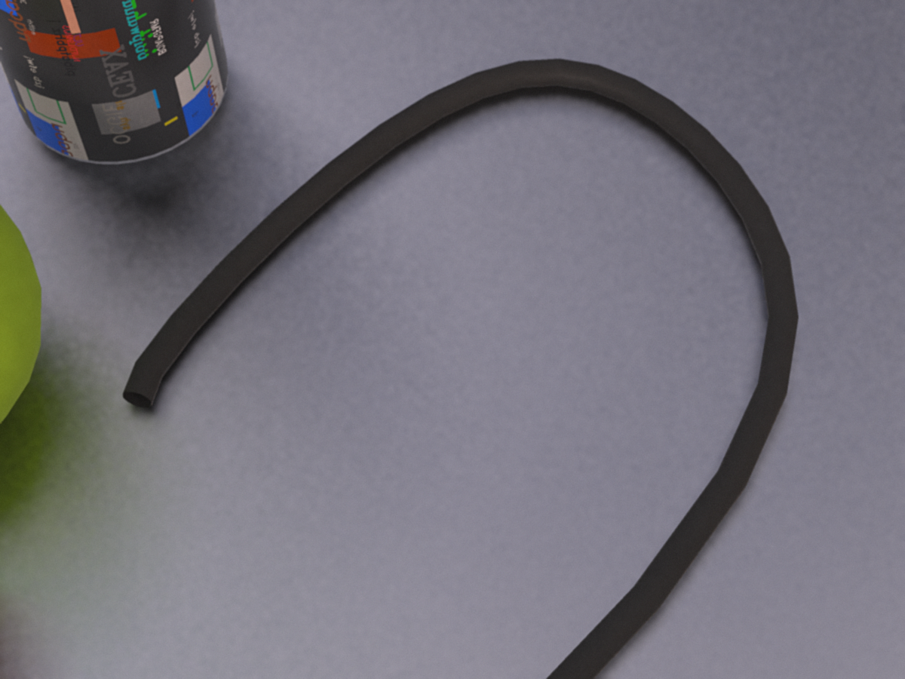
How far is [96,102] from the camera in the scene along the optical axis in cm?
35.0

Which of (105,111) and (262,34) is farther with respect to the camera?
(262,34)

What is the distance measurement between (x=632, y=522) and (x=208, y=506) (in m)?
0.091

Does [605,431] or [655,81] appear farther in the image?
[655,81]

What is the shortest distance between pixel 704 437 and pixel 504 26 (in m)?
0.128

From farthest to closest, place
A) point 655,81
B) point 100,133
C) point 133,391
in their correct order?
point 655,81 > point 100,133 > point 133,391

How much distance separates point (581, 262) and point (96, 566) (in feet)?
0.425

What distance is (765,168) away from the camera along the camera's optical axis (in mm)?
371

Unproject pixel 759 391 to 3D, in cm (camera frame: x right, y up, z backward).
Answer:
(6.7, -1.1, -33.2)

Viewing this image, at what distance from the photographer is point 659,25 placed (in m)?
0.396

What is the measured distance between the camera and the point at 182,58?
1.154 feet

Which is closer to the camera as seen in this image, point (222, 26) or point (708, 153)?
point (708, 153)

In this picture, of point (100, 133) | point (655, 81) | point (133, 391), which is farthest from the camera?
point (655, 81)

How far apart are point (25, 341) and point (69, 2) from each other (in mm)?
73

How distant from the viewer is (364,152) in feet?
1.204

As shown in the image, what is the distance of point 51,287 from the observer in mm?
356

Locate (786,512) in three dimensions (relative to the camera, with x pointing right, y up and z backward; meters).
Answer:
(0.071, -0.037, -0.323)

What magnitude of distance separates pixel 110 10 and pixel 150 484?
102mm

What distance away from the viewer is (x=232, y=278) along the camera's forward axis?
35.0 centimetres

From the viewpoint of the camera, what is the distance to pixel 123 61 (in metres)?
0.340

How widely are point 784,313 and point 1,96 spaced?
0.202 metres

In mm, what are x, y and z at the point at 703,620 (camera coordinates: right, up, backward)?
(51, -58, -311)

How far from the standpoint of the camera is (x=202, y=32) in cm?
35.5
